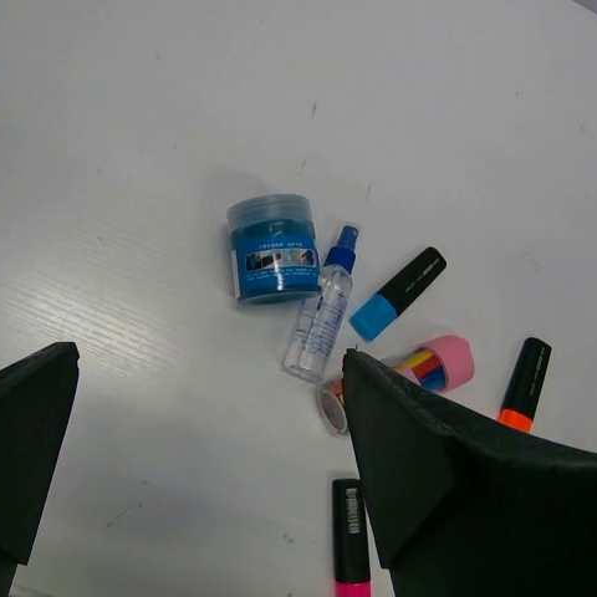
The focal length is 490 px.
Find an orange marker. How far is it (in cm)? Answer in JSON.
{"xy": [522, 392], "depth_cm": 41.4}
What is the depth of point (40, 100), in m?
0.375
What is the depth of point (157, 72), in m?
0.400
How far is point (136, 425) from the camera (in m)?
0.355
